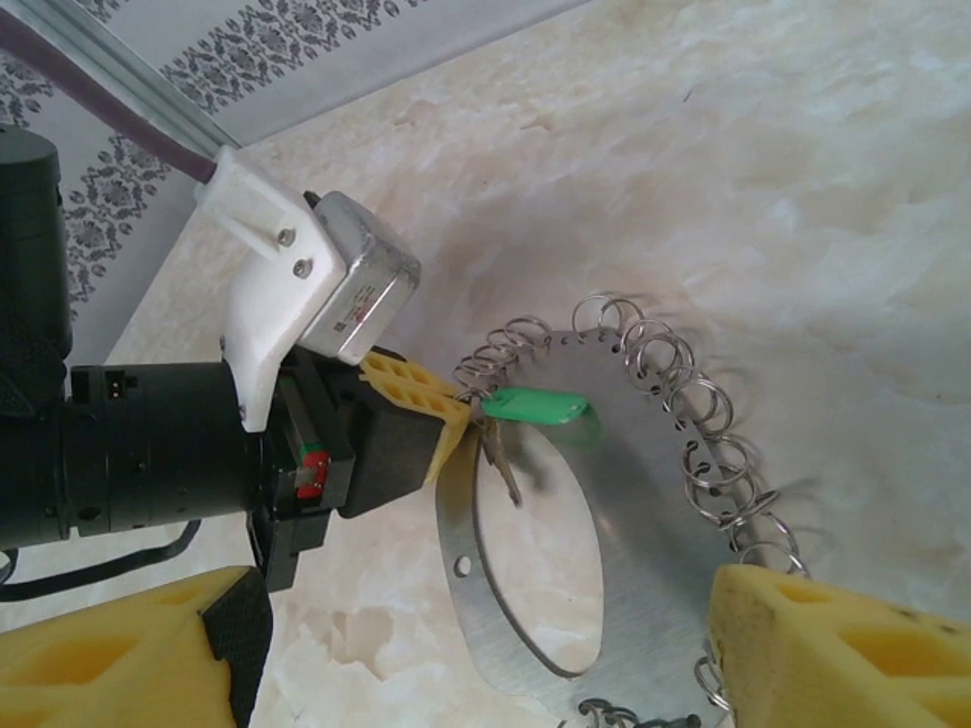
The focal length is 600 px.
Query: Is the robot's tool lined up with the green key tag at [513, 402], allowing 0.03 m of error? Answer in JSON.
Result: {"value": false}
